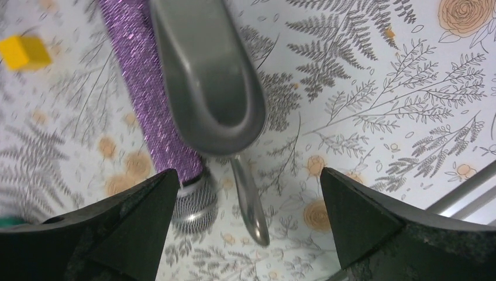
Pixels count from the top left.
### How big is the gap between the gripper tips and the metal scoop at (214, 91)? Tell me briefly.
The metal scoop at (214, 91) lies roughly 8.7 cm from the fingertips.

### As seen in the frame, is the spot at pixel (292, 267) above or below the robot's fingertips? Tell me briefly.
The spot at pixel (292, 267) appears below the robot's fingertips in the frame.

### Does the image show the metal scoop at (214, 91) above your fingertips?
Yes.

